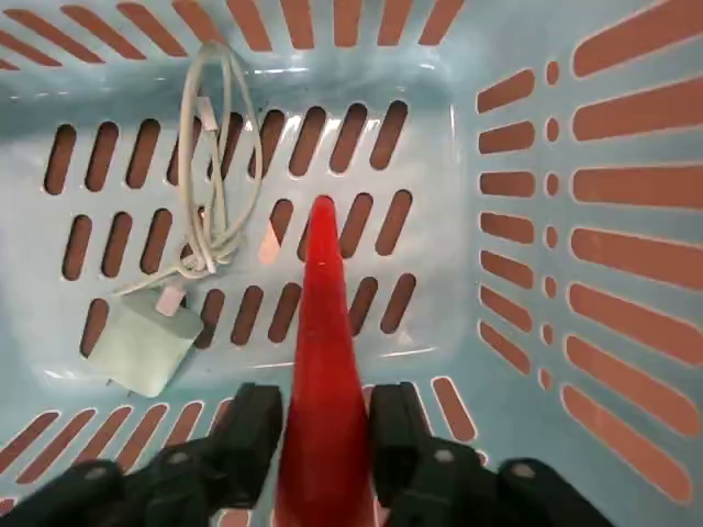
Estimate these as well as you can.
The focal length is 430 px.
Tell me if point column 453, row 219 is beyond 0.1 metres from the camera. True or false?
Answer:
True.
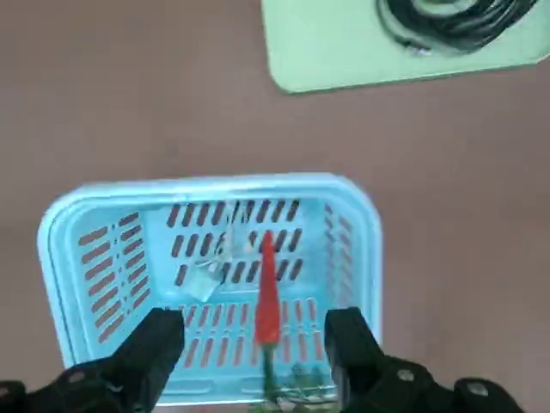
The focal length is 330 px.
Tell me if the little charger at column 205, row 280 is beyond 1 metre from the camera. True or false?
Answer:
False.
